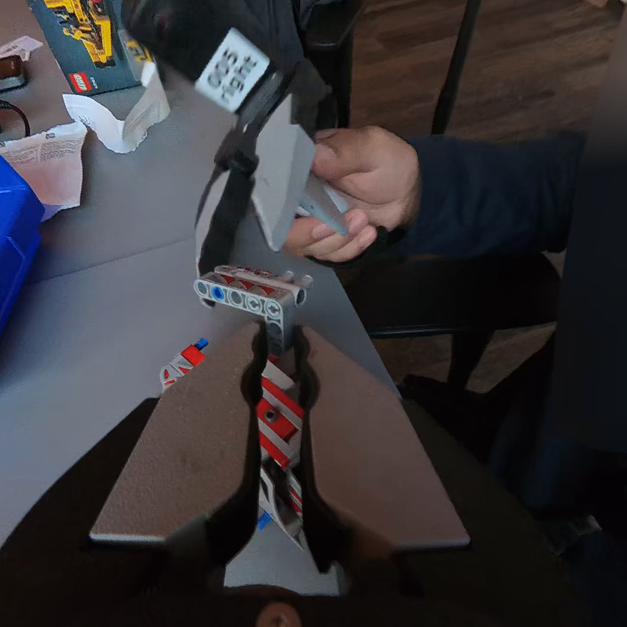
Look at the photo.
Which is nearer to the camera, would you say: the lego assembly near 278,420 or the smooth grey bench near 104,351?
Going with the lego assembly.

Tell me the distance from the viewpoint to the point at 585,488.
22.4 centimeters from the camera.

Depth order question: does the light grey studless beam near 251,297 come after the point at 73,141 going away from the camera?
No.

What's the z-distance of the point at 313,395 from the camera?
9.7 centimeters, roughly.

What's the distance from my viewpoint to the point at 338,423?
About 8.6 centimeters.

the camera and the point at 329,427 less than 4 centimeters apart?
No.

